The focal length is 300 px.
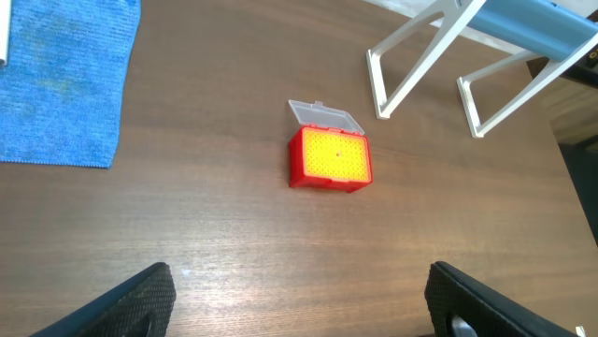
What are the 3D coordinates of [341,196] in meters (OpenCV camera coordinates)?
(0.086, 0.046, 0.526)

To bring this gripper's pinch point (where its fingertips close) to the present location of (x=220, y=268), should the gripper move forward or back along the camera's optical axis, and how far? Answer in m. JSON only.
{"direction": "forward", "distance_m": 0.313}

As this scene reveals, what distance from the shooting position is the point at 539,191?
768 millimetres

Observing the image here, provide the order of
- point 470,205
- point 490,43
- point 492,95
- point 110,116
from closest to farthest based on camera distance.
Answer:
point 110,116 → point 470,205 → point 492,95 → point 490,43

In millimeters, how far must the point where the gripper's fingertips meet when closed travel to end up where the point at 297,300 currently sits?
372

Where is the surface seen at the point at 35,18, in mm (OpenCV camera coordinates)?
(-361, -213, 423)

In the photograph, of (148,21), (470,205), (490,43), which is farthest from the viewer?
(490,43)

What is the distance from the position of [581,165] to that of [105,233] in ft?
6.096

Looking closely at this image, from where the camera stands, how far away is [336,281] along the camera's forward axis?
1.539 ft

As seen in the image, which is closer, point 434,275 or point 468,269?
point 434,275

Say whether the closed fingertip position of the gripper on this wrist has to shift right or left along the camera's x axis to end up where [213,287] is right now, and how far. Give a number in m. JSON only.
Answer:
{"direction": "left", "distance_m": 0.104}

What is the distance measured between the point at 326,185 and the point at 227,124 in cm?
18.8

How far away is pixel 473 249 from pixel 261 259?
1.465 ft

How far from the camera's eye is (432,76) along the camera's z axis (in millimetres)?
756

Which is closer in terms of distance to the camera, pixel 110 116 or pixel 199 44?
pixel 110 116

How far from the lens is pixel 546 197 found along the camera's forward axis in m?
0.771

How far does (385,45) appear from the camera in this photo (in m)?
0.619

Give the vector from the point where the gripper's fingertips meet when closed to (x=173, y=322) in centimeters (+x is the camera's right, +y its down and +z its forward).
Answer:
(-14.5, 15.1, 27.0)

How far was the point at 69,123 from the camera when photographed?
1.297 feet

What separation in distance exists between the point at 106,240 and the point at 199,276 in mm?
123

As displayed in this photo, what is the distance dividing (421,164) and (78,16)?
657 millimetres

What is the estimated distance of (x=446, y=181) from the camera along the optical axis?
2.113 feet

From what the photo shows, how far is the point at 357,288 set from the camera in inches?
18.83

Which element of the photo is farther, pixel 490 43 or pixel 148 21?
pixel 490 43

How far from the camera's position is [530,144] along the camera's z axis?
829 mm

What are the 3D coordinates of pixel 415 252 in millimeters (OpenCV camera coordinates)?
(224, 150, 547)

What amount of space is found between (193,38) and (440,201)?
22.16 inches
